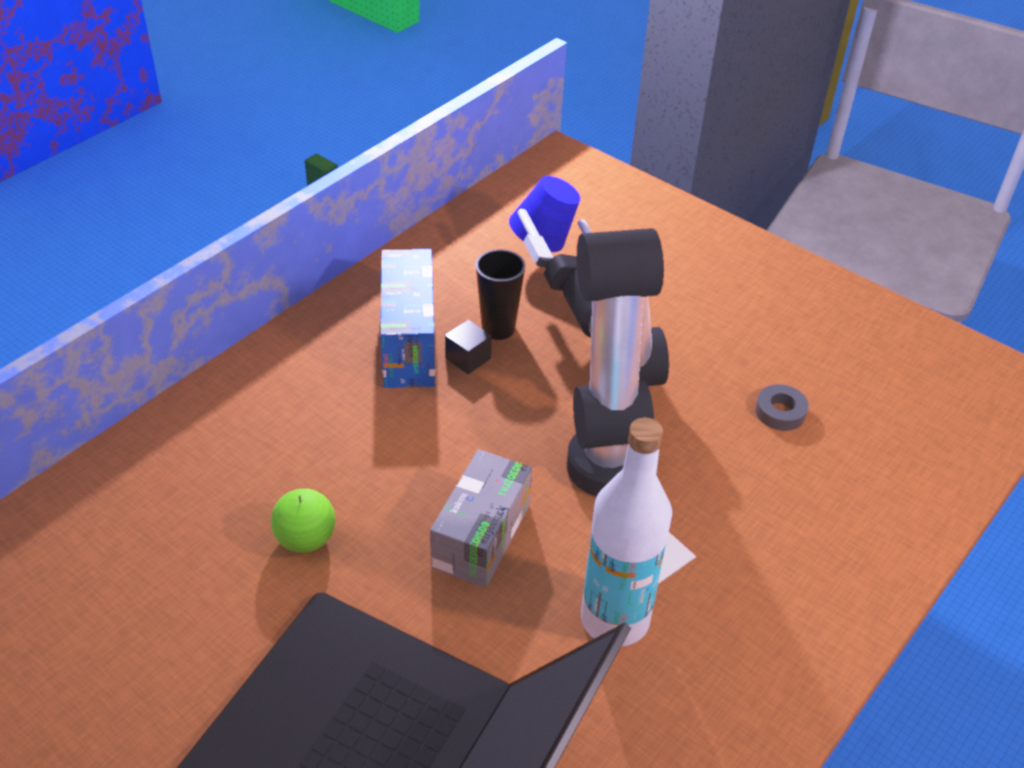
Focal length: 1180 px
<question>What's the depth to pixel x=483, y=21?
(a) 2.78 m
(b) 4.02 m
(c) 5.80 m</question>
<answer>b</answer>
<question>What's the depth to the cup at x=499, y=291?
(a) 0.26 m
(b) 0.47 m
(c) 1.53 m
(d) 0.85 m</question>
<answer>c</answer>
<question>What's the depth to the box at x=480, y=518?
(a) 0.75 m
(b) 2.24 m
(c) 1.29 m
(d) 3.87 m</question>
<answer>c</answer>
<question>What's the depth to pixel x=622, y=180?
(a) 1.87 m
(b) 0.55 m
(c) 1.25 m
(d) 0.83 m</question>
<answer>a</answer>
<question>What's the depth to the cube at x=468, y=347?
(a) 2.97 m
(b) 1.52 m</question>
<answer>b</answer>
<question>What's the depth to pixel x=571, y=468?
(a) 11.68 m
(b) 2.86 m
(c) 5.78 m
(d) 1.41 m</question>
<answer>d</answer>
